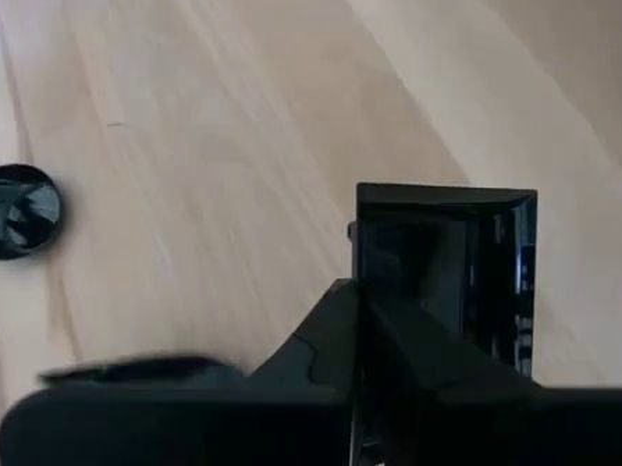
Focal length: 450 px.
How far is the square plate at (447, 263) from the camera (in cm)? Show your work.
True size ~ 4.4 cm
Edge pixels: (352, 275), (535, 282)
Apparent size = sqrt((535 - 352)**2 + (282 - 275)**2) = 183 px
Distance from the camera = focal length * true size / apparent size = 450 * 4.4 / 183 = 10.8 cm
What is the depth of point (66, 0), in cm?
28.1
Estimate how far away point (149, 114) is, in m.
0.235
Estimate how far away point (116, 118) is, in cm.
24.2
